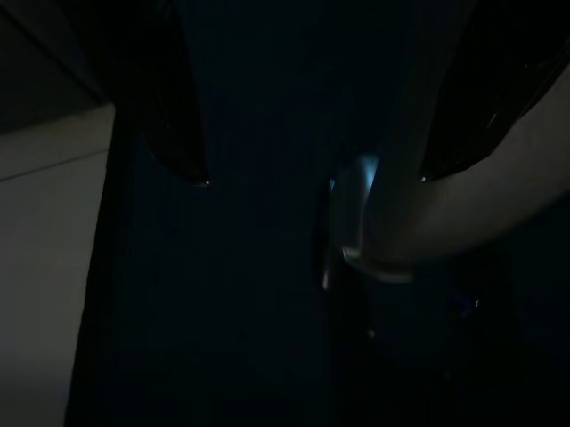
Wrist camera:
<question>What is the depth value of the spot at (302, 248), in centimeters? Just the number.</question>
<answer>63.8</answer>
<question>Does the spot at (88, 108) or the spot at (497, 119) sit farther from the camera?</question>
<answer>spot at (88, 108)</answer>
<question>What is the range offset of the spot at (3, 146) behind the spot at (43, 41), in centimeters? Just the number.</question>
<answer>25.2</answer>
<question>Which is farther away in this picture, the spot at (276, 248) or the spot at (484, 129)?</question>
<answer>spot at (276, 248)</answer>
<question>The spot at (276, 248) and the spot at (43, 41): distance, in centimeters? Just the number.</question>
<answer>50.6</answer>
<question>How far apart, point to point, are the spot at (497, 119) and the spot at (3, 146), in centimeters? Just the number.</question>
<answer>101.5</answer>
<question>Estimate the true distance between the spot at (88, 108) and the spot at (484, 129). In centimeters, please. Just the number.</question>
<answer>89.5</answer>
